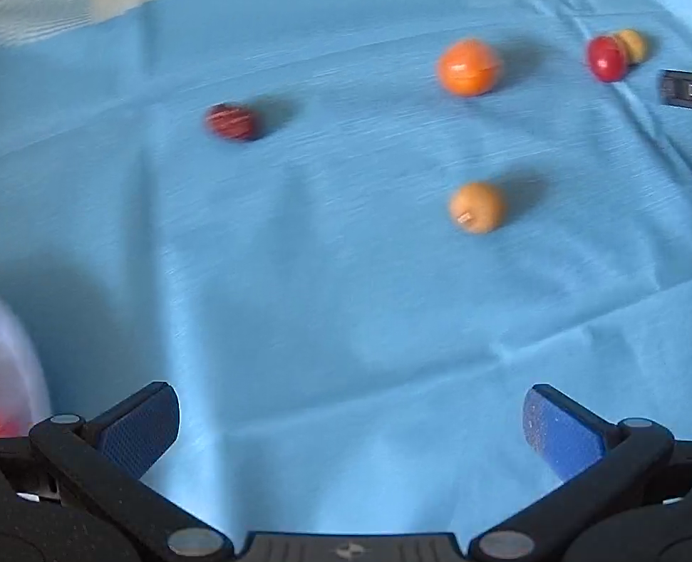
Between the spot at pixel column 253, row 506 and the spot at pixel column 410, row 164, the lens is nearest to the spot at pixel column 253, row 506.
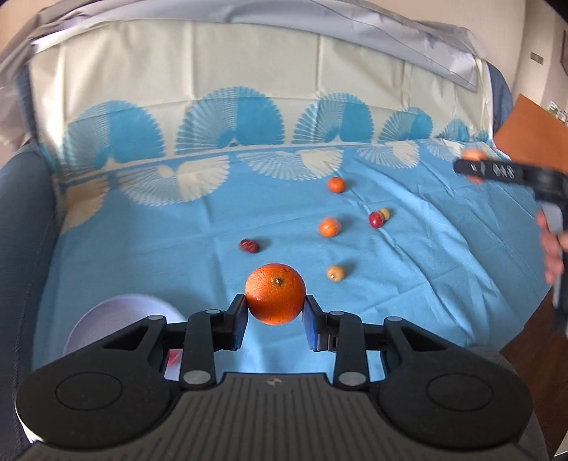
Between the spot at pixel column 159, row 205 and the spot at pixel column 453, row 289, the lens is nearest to the spot at pixel column 453, row 289.
